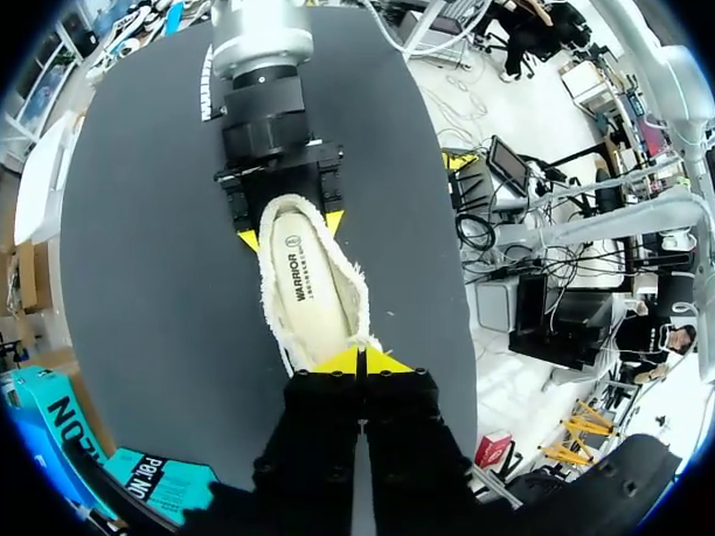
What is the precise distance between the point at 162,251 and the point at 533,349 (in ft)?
5.13

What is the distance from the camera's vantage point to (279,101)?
14.8 centimetres

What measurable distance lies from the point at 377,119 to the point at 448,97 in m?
1.39

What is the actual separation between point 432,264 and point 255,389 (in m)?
0.28

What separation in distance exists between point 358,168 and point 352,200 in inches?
1.76

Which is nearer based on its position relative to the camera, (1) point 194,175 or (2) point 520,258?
(1) point 194,175

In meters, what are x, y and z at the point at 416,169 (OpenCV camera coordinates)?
(0.082, -0.137, 0.320)

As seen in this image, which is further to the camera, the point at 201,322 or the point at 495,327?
the point at 495,327

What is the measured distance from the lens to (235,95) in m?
0.14

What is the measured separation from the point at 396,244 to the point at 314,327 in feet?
0.47

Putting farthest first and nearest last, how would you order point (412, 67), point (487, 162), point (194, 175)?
point (412, 67), point (487, 162), point (194, 175)

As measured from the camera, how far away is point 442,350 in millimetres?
322

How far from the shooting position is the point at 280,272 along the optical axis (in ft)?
0.83

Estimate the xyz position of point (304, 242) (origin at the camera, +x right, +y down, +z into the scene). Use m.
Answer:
(-0.056, -0.027, 0.256)

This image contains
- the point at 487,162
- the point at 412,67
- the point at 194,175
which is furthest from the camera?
the point at 412,67

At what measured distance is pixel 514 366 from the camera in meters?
1.34

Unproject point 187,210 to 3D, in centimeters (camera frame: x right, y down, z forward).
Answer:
(-21.5, -7.0, 25.3)

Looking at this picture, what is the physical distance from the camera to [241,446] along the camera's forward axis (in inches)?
10.07

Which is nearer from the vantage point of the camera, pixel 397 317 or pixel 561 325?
pixel 397 317

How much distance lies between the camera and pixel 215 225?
261mm

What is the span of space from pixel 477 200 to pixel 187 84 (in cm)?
110.8

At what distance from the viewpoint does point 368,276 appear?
0.987 feet

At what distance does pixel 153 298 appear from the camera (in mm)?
239
